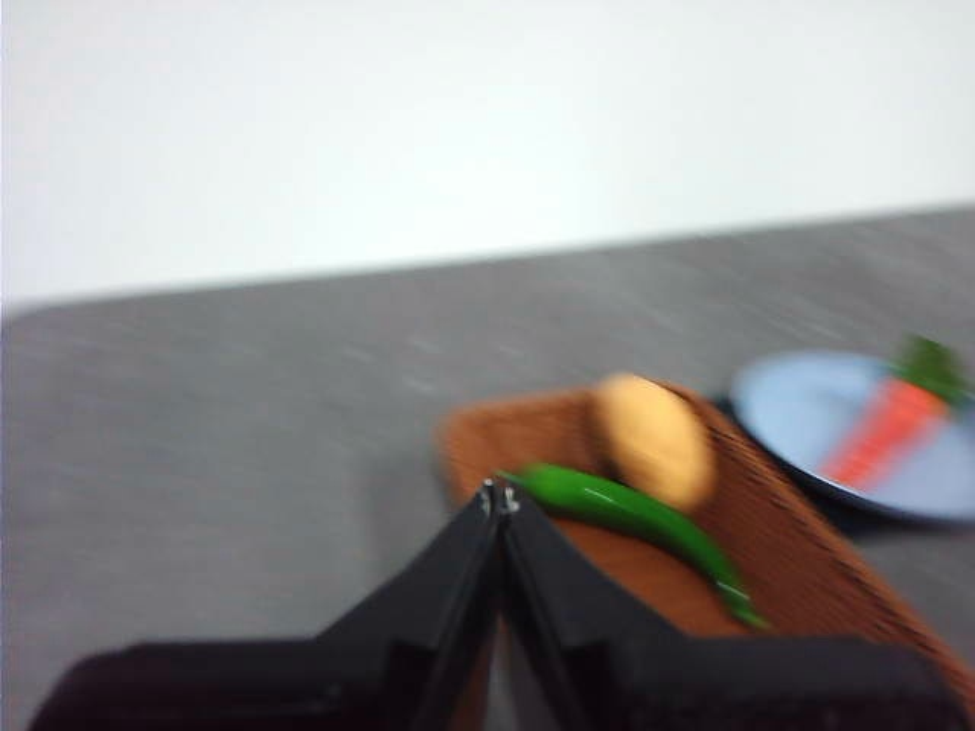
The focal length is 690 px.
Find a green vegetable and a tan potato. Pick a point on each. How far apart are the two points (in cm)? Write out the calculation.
Green vegetable: pixel (570, 494), depth: about 43.9 cm
Tan potato: pixel (658, 442), depth: about 44.5 cm
Gap across the image: about 6.6 cm
Depth gap = 44.5 - 43.9 = 0.6 cm
Total distance = sqrt(gap across the image^2 + depth gap^2) = sqrt(6.6^2 + 0.6^2) = 6.6 cm
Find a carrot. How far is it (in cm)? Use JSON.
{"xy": [922, 389], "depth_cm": 54.3}
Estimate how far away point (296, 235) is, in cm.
78.1
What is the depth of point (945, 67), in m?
0.91
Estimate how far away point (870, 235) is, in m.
0.91
